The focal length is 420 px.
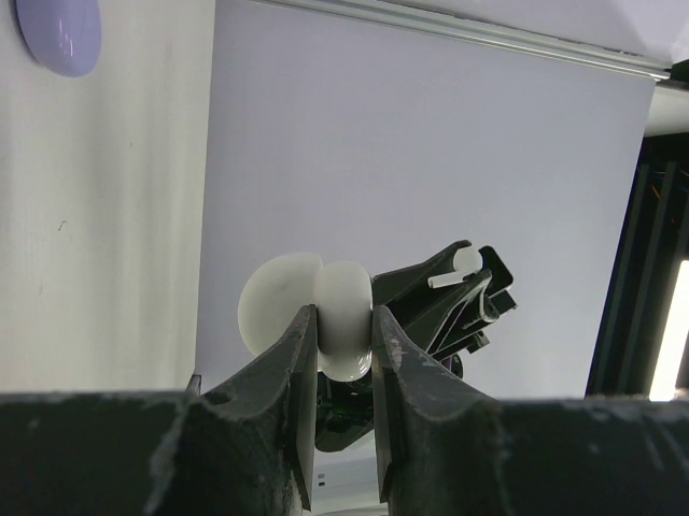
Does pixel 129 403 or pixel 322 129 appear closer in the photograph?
pixel 129 403

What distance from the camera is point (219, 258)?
80.9cm

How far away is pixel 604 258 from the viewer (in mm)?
974

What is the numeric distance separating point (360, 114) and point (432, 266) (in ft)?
2.080

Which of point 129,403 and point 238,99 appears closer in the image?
point 129,403

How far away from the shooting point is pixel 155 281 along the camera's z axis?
0.436 m

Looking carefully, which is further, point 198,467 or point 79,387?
point 79,387

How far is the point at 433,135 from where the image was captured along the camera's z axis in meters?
0.840

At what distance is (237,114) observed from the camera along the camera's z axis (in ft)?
2.510

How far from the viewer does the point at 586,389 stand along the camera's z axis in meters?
1.057

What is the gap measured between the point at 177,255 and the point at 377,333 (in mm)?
484

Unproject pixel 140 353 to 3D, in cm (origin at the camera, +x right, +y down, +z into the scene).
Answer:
(-20.3, 9.3, 40.3)

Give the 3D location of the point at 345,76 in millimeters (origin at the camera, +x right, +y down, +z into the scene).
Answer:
(-12, -340, 787)

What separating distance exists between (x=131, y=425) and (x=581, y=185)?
105.1 cm

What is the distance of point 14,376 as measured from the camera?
19.4 cm

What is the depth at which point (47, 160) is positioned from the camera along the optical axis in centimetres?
20.7

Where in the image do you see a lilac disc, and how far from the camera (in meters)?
(59,32), 0.179 meters

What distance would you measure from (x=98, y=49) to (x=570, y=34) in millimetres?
892
